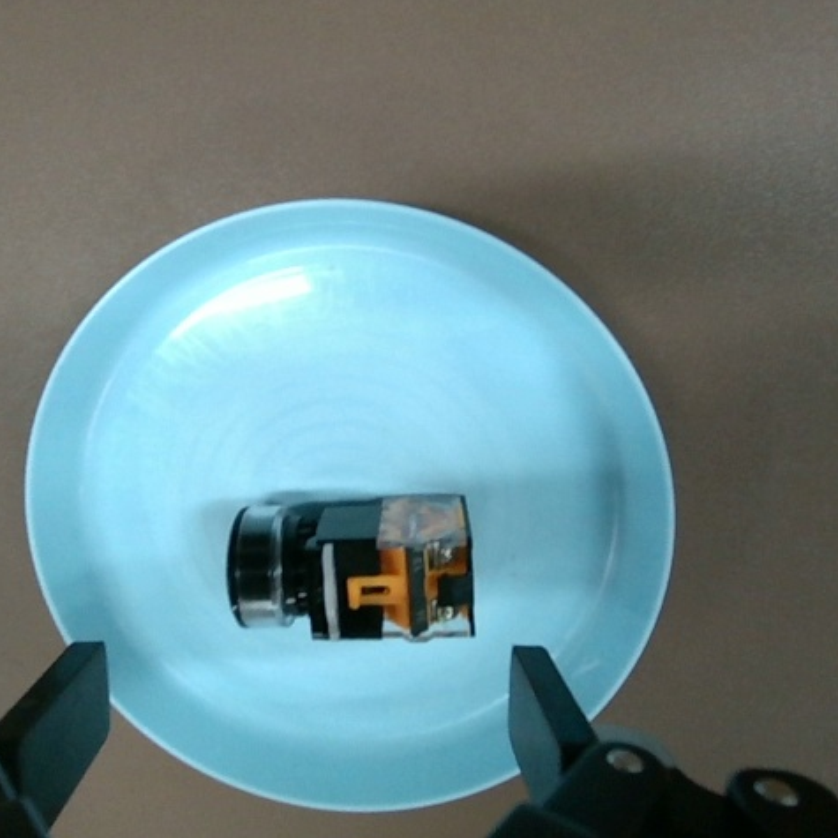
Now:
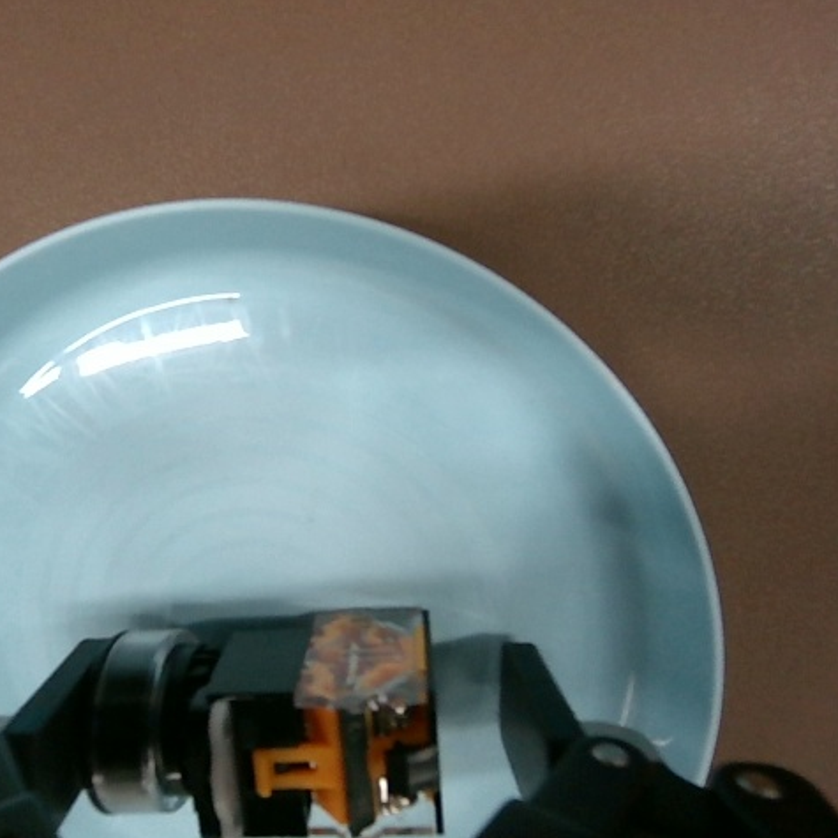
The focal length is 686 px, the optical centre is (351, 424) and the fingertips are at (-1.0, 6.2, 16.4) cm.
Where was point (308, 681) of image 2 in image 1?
[384, 533]
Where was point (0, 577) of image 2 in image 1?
[153, 468]
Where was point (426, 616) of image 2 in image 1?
[463, 498]
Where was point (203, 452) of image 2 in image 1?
[307, 378]
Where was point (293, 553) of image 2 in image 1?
[369, 452]
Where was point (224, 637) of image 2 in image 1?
[320, 511]
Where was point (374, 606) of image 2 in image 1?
[426, 492]
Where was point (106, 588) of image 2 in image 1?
[232, 477]
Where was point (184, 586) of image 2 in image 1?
[288, 476]
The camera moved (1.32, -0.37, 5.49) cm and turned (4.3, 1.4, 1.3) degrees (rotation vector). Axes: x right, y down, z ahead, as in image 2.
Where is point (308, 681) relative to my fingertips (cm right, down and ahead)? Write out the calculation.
Match in image 1: (384, 533)
Lens distortion: small
Corrected for the turn = (384, 533) rotated by (-4.3, -1.4, -1.3) degrees = (371, 586)
Parallax in y = 586 - 681 = -95 px
Pixels from centre = 586 - 424 = 162 px
Depth = (focal length * move down - pixels from centre * move ahead) / parallax = (686 * (-0.37) - 162 * 5.49) / (-95) = (-253.82 - 889.38) / (-95) = -1143.2 / (-95) = 12.0 cm
Right of the camera = (x - centre x) * depth / focal length = (308 - 351) * 12.0 / 686 = -0.8 cm
Down from the camera = (y - centre y) * depth / focal length = (681 - 424) * 12.0 / 686 = 4.5 cm
Offset = (right, down, depth) - fingertips = (-0.8, 4.5, 12.0) - (-1.0, 6.2, 16.4) = (0.2, -1.7, -4.4) cm
Would the fingertips close on that exact spot? no
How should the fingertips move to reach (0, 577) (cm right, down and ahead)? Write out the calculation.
Match in image 1: (153, 468)
Lens distortion: small
Corrected for the turn = (153, 468) rotated by (-4.3, -1.4, -1.3) degrees = (135, 525)
Parallax in x = 135 - 0 = 135 px
Pixels from centre = 135 - 351 = -216 px
Depth = (focal length * move right - pixels from centre * move ahead) / parallax = (686 * 1.32 - (-216) * 5.49) / 135 = (905.52 - (-1185.84)) / 135 = 2091.36 / 135 = 15.5 cm
Right of the camera = (x - centre x) * depth / focal length = (0 - 351) * 15.5 / 686 = -7.9 cm
Down from the camera = (y - centre y) * depth / focal length = (577 - 424) * 15.5 / 686 = 3.5 cm
Offset = (right, down, depth) - fingertips = (-7.9, 3.5, 15.5) - (-1.0, 6.2, 16.4) = (-6.9, -2.7, -0.9) cm
Would the fingertips close on that exact spot? no
